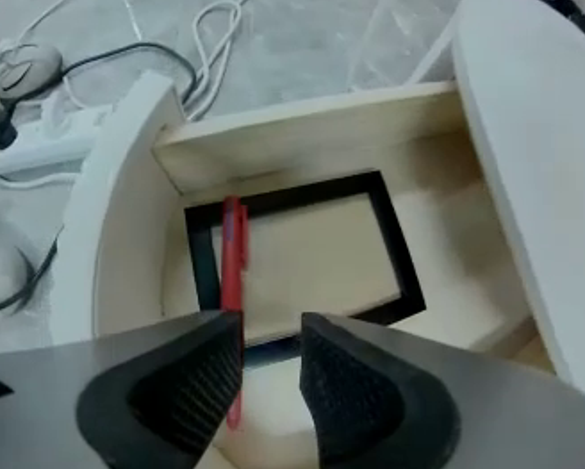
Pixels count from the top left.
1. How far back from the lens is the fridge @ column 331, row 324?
fridge not found
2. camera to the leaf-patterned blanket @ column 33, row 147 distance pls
not found
